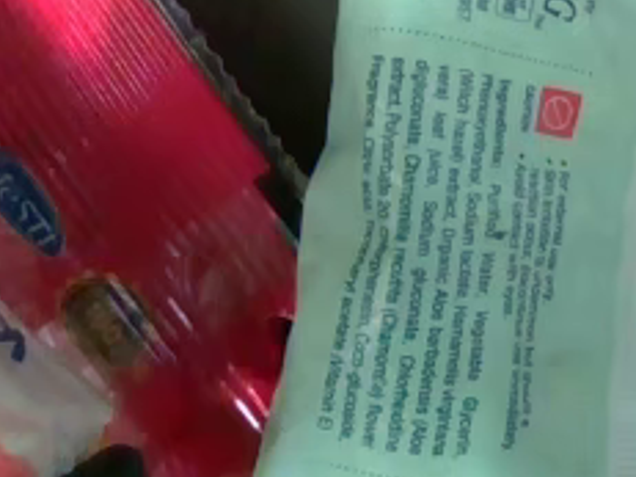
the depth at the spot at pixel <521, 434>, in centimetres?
9.4 centimetres.
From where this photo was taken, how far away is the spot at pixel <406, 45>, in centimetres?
It's roughly 9.0 centimetres from the lens.
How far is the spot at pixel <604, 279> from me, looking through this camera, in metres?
It's roughly 0.096 metres from the lens.
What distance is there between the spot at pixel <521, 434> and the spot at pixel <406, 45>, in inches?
I'd say 1.7 inches.
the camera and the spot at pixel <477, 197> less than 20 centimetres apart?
yep
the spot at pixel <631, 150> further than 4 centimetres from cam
yep
